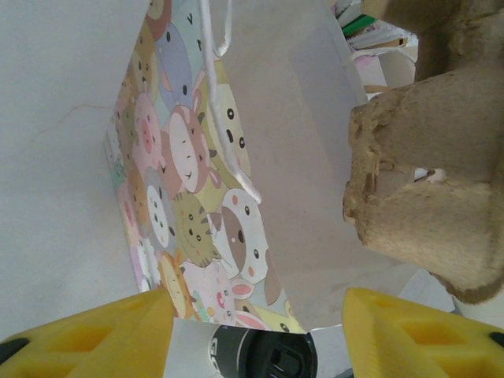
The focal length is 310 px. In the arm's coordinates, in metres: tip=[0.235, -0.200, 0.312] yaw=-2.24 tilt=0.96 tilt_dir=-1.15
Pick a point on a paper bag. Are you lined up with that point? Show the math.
Paper bag: at (236, 158)
Going straight down, the gripper lands at: (103, 306)
Error right in the picture ≈ 0.010 m
Error up in the picture ≈ 0.064 m
Picture right, in the arm's axes = (cos(yaw), sin(yaw)) = (cos(-2.24), sin(-2.24)) = (-0.620, -0.784)
Picture up, in the arm's axes = (-sin(yaw), cos(yaw)) = (0.784, -0.620)
Move = error right × picture right + error up × picture up = 0.010 × (-0.620, -0.784) + 0.064 × (0.784, -0.620) = (0.044, -0.048) m
Target = tip + move = (0.235, -0.200) + (0.044, -0.048) = (0.279, -0.248) m
Distance to move = √(0.044² + (-0.048)²) = 0.065 m
Lined up (within 0.02 m)? 0.065 ≥ 0.02, so no
